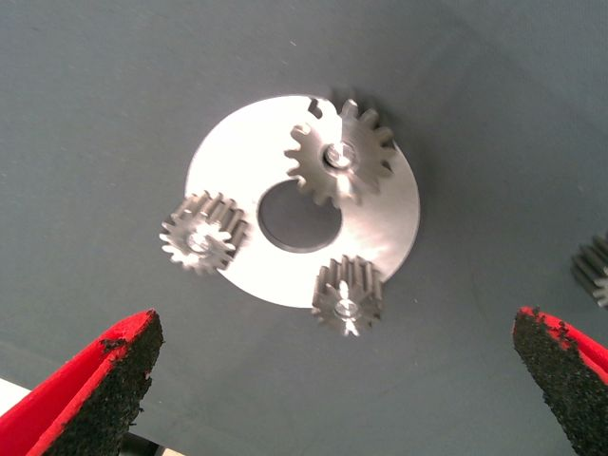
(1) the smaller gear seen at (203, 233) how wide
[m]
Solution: about 0.038 meters
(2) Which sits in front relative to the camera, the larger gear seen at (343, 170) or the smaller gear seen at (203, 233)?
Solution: the larger gear
